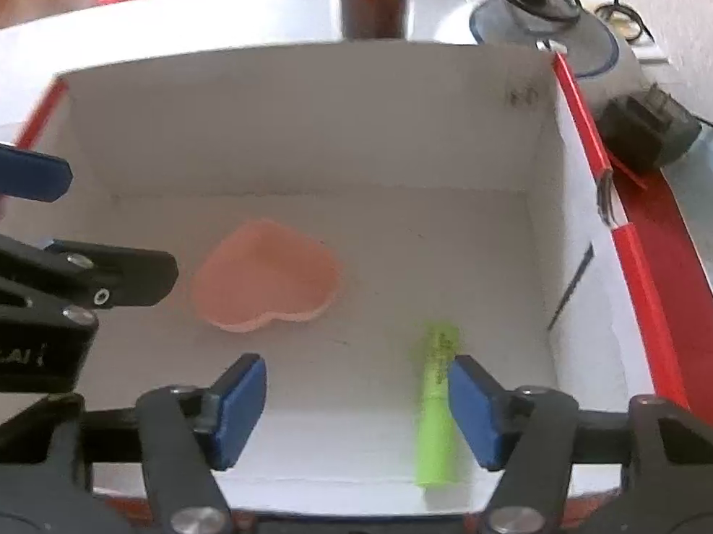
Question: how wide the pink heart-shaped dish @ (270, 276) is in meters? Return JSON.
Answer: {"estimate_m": 0.081}

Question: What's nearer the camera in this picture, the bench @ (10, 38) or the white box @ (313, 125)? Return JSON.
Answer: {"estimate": "white box"}

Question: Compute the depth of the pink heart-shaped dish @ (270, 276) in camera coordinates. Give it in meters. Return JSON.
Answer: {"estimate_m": 0.279}

